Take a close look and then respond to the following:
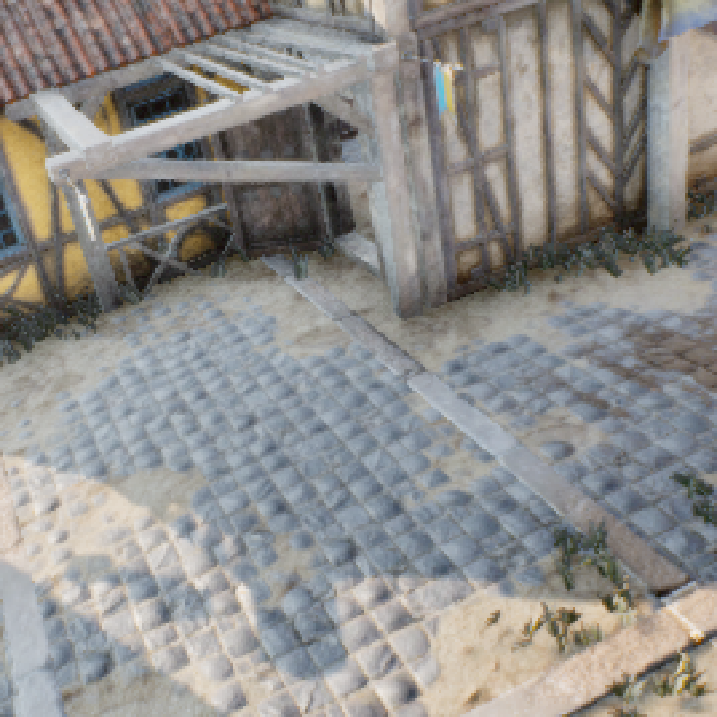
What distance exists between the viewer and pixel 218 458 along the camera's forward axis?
7.88 m

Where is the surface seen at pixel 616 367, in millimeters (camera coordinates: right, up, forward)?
(2233, -39, 8259)

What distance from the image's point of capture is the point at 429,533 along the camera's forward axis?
6.83 m

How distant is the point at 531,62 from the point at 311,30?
2.25 metres

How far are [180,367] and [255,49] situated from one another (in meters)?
3.50

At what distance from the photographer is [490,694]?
5.67 m

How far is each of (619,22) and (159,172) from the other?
5.01 meters

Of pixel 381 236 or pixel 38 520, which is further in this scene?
pixel 381 236

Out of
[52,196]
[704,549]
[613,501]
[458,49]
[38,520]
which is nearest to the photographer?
[704,549]

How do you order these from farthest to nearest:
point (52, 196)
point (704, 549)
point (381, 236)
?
point (52, 196) > point (381, 236) > point (704, 549)

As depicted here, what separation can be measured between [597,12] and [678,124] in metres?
1.49

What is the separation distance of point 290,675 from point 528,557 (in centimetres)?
190

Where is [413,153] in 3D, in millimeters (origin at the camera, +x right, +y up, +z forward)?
(486, 2054, 8551)

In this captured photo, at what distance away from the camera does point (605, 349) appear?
8.52 meters

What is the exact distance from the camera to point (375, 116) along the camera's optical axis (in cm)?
816

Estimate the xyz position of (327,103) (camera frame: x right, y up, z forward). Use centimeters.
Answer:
(-32, 241, 791)

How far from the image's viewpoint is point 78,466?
8.03 metres

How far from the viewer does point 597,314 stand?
902cm

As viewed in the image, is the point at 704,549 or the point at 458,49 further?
the point at 458,49

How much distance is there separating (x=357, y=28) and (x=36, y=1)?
13.0 ft

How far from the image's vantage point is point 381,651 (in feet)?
19.7

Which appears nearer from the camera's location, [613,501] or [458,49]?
[613,501]

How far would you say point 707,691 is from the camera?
17.9 feet
